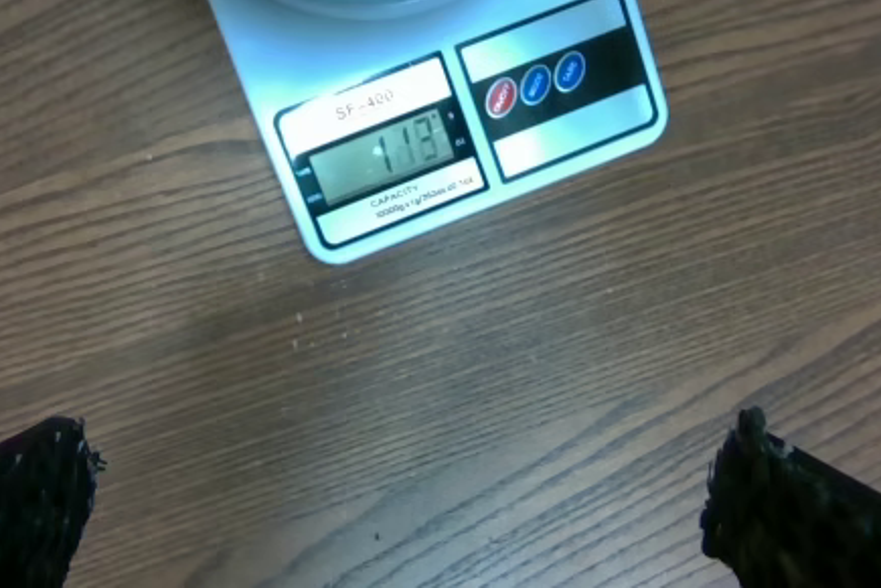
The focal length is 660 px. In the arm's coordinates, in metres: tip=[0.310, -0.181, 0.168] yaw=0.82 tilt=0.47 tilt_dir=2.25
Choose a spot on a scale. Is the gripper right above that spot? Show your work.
Scale: pixel (250, 61)
Where the gripper would land: (379, 312)
Offset right in the image: about -0.049 m
Offset up in the image: about 0.095 m
Image right, in the arm's axes = (cos(yaw), sin(yaw)) = (cos(0.82), sin(0.82)) = (0.682, 0.731)
Image up, in the arm's axes = (-sin(yaw), cos(yaw)) = (-0.731, 0.682)
Move = offset right * image right + offset up * image up = -0.049 * (0.682, 0.731) + 0.095 * (-0.731, 0.682) = (-0.103, 0.029) m
New position = tip + move = (0.310, -0.181) + (-0.103, 0.029) = (0.207, -0.152) m
Length of the move = sqrt((-0.103)^2 + 0.029^2) = 0.107 m
Lined up (within 0.02 m)? 0.107 >= 0.02, so no
